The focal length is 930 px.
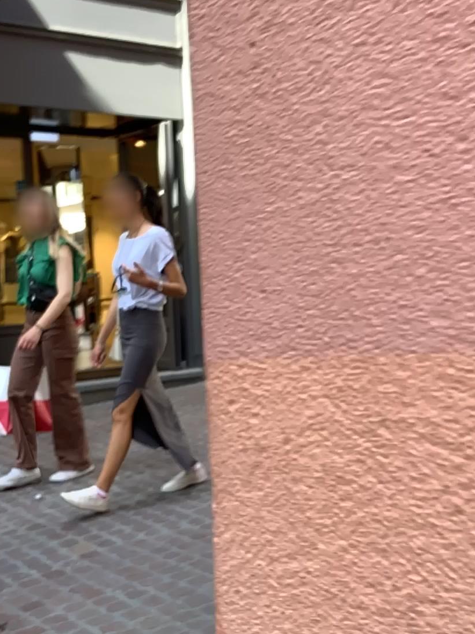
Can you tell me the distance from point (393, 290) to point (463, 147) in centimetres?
26

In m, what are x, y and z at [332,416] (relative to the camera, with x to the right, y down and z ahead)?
(0.17, 0.18, 1.65)

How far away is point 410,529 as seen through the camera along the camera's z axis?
155 centimetres

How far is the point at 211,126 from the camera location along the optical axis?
1798 millimetres

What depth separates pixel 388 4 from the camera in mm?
1506

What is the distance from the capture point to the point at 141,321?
15.7 feet

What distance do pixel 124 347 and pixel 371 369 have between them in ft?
11.1

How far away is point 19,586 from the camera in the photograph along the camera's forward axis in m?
3.67

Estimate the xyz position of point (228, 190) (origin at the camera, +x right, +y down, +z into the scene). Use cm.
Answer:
(-2, -24, 178)

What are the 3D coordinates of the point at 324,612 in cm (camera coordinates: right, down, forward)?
(16, 54, 169)

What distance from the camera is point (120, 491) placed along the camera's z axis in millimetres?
4837

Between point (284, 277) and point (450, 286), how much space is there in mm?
345

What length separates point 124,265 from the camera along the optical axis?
4804mm

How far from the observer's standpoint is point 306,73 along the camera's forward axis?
5.35 feet

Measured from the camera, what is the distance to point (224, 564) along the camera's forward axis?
1.87 metres
